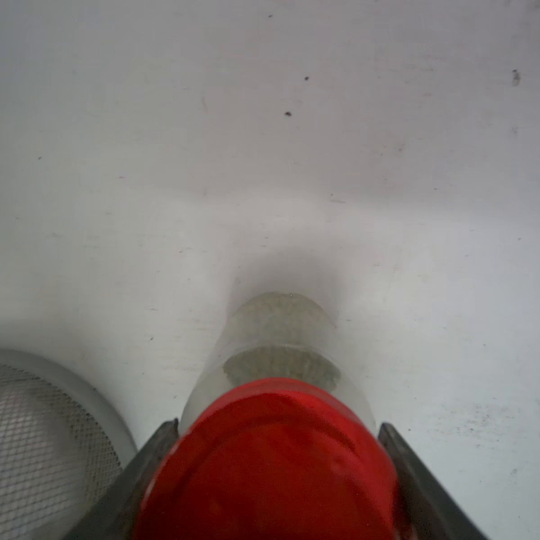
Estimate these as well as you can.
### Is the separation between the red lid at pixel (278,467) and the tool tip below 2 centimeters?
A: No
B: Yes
A

